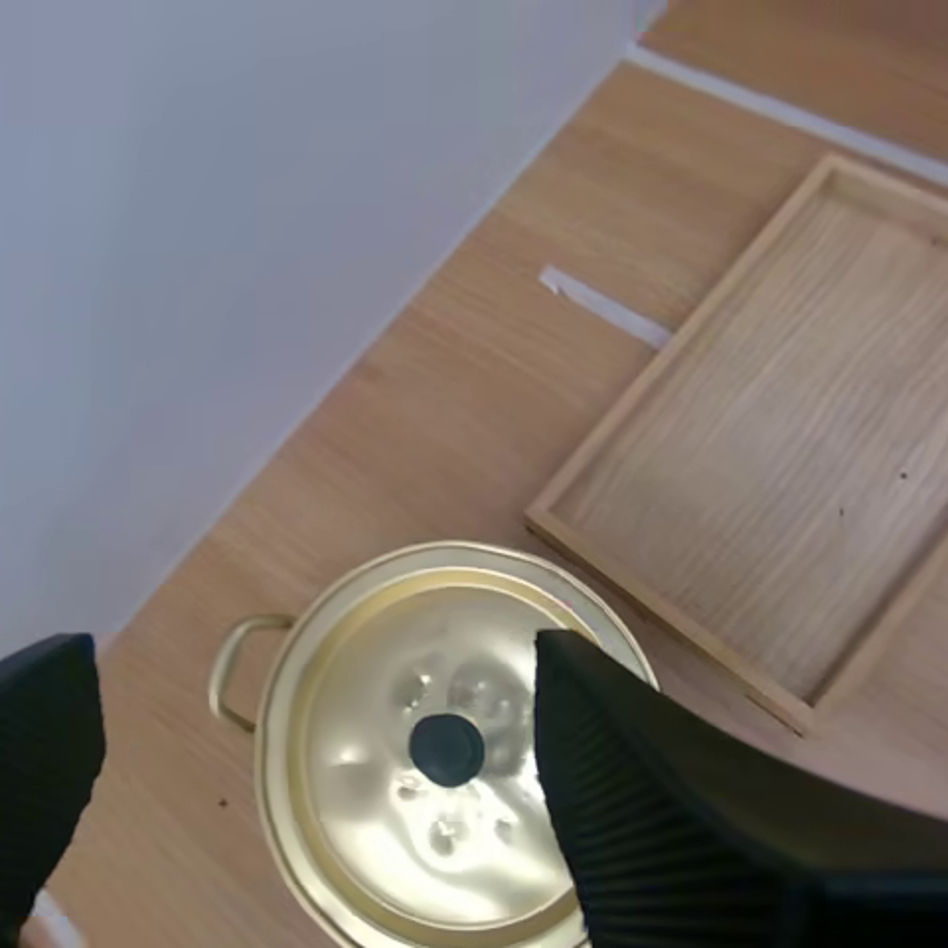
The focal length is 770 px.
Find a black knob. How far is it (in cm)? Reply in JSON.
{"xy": [447, 745], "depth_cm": 26.6}
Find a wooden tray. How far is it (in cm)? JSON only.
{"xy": [781, 484], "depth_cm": 33.7}
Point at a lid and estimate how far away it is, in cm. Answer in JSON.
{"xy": [403, 804], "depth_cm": 26.8}
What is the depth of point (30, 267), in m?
0.274
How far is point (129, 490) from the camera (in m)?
0.404
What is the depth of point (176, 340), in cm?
36.9
